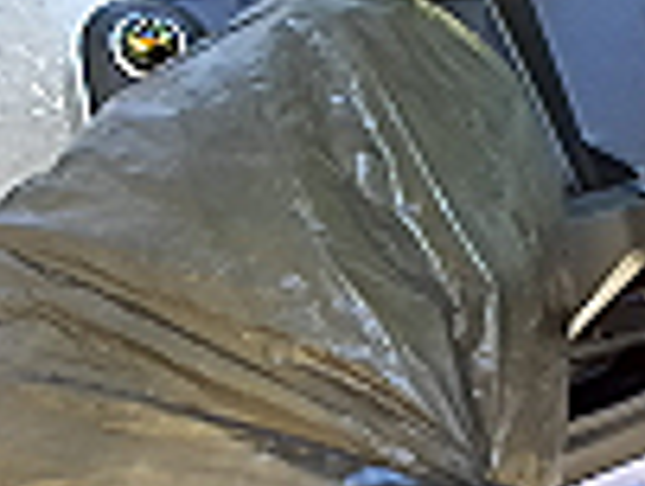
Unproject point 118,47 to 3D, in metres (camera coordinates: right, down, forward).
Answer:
(-0.151, -0.145, 0.444)

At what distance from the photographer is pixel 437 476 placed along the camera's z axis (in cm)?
12.5

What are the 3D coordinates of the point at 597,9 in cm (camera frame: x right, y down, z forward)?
(28.6, -24.3, 58.1)

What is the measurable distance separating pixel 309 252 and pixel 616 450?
17.69 inches

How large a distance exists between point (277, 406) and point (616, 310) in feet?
0.871

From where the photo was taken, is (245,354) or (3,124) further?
(3,124)

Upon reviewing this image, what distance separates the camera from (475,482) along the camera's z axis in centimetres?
12.6

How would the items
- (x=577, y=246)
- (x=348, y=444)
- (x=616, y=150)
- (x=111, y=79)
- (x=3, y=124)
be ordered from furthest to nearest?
(x=3, y=124), (x=616, y=150), (x=111, y=79), (x=577, y=246), (x=348, y=444)

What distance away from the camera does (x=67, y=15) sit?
2.392ft

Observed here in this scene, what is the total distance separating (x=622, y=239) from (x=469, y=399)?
0.218 metres

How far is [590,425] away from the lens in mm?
466

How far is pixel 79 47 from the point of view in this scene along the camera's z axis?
442 millimetres

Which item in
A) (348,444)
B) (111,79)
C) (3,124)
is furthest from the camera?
(3,124)

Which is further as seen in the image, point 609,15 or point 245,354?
point 609,15

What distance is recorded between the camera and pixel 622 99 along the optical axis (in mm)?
574

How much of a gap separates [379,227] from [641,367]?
1.529 feet

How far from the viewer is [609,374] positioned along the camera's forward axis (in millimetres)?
517

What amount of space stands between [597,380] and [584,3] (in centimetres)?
38.2

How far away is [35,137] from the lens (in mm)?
694

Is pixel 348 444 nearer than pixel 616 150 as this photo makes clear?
Yes

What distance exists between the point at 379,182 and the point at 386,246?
0.024 metres

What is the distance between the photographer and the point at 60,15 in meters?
0.727

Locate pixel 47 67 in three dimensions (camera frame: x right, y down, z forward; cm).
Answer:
(-32.1, -20.7, 71.1)
